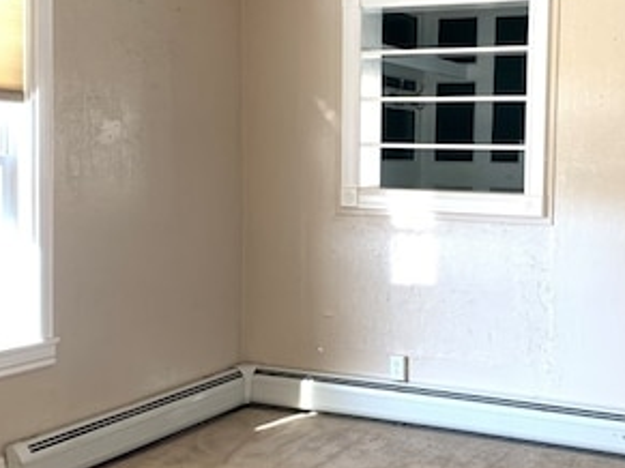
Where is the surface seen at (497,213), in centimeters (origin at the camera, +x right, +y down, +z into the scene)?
(87, -10, 440)

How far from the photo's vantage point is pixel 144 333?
447cm

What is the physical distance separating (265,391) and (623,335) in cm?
188

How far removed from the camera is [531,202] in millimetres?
4311

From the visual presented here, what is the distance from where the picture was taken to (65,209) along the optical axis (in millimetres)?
3979

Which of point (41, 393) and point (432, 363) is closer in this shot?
point (41, 393)

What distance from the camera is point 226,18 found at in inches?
192

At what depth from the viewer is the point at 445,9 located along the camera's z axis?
4.53m

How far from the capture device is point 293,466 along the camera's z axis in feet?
13.4

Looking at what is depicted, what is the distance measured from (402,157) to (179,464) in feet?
5.88

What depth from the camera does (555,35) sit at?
13.8ft

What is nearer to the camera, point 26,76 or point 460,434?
point 26,76

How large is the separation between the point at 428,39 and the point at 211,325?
1804 millimetres

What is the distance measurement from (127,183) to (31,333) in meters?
0.80

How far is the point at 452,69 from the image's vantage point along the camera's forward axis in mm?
4498

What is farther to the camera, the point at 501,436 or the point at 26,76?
the point at 501,436

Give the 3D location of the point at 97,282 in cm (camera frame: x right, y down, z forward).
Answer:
(-91, 20, 418)

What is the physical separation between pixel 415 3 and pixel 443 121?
23.1 inches

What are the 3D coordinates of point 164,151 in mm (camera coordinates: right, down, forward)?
(-685, -388, 4513)

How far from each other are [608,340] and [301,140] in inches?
72.2

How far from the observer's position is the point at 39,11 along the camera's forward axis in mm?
3768
